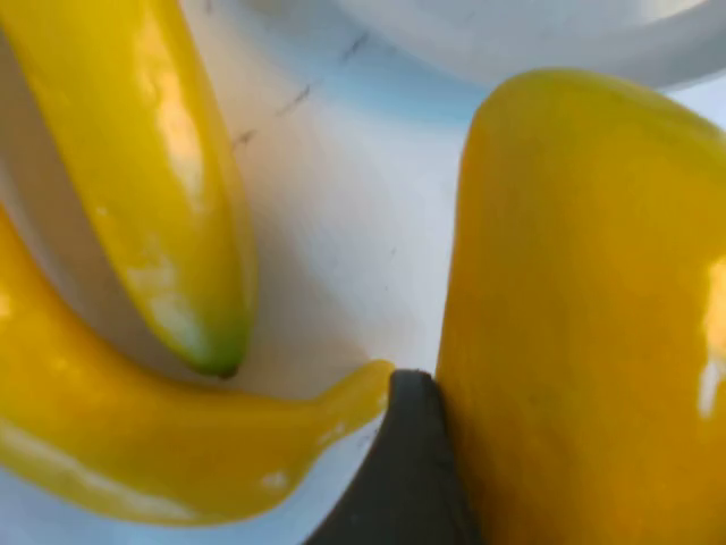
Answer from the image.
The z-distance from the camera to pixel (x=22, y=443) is 15.7cm.
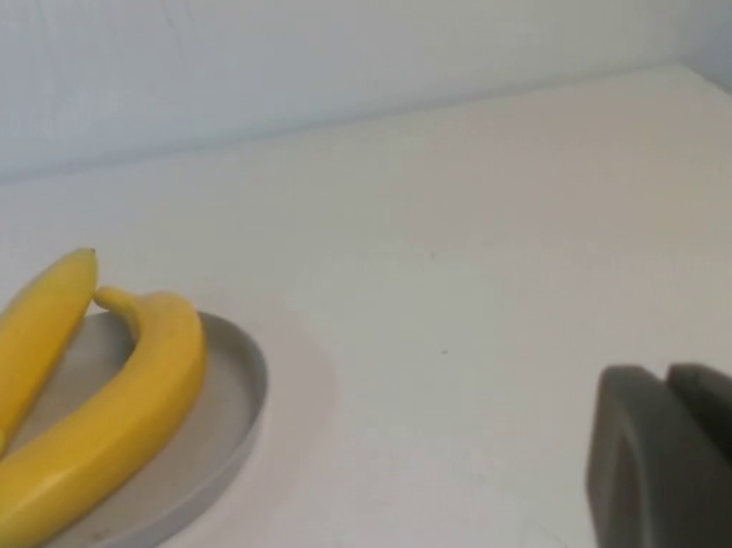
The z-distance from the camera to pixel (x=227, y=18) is 70.1cm.
